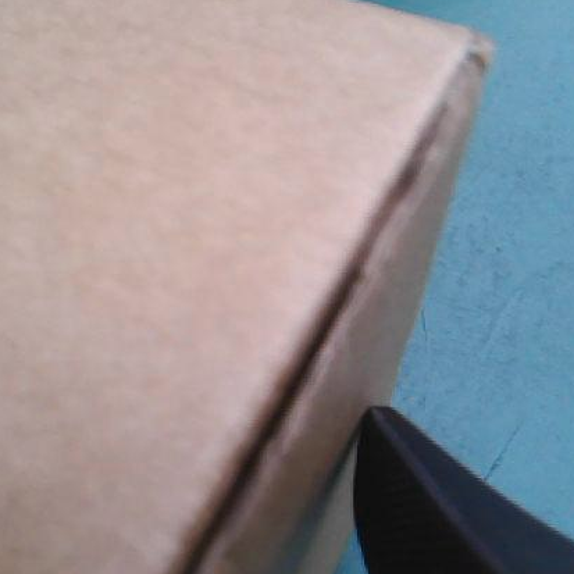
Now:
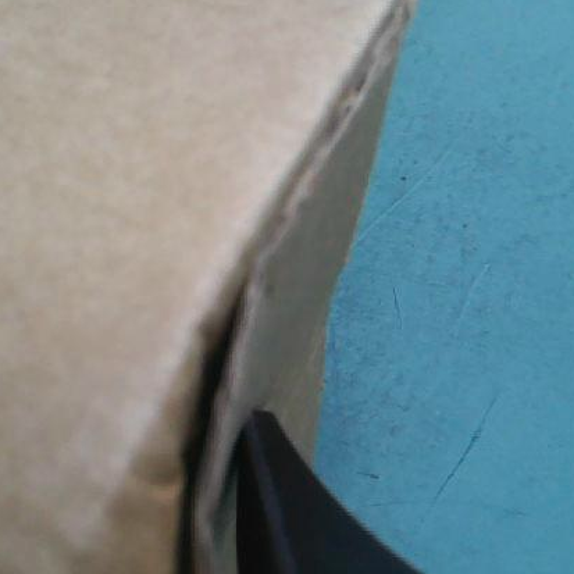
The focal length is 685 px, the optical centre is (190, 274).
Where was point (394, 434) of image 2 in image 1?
hidden
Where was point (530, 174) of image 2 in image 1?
[569, 199]
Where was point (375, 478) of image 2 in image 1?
hidden
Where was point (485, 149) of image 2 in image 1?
[524, 171]
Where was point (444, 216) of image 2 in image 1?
[477, 238]
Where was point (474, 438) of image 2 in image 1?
[495, 467]
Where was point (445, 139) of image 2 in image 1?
[483, 159]
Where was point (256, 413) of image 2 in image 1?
on the gripper
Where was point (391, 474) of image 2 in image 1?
hidden
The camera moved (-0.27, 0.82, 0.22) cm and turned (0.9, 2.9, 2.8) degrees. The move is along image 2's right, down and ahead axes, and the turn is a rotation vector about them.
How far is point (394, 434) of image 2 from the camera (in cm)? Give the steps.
Match in image 1: hidden, so can't triangulate
Depth ≈ 24.2 cm
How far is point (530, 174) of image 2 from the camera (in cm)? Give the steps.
Match in image 1: (569, 199)
Lens distortion: small
Corrected for the turn = (569, 199) rotated by (-0.9, -2.9, -2.8) degrees = (521, 195)
Disparity in y = 195 - 174 = 21 px
Pixels from centre = 195 - 274 = -79 px
Depth = (focal length × move down - pixels from centre × move ahead) / disparity = (685 × 0.82 - (-79) × 0.22) / 21 = (561.7 - (-17.38)) / 21 = 579.08 / 21 = 27.6 cm
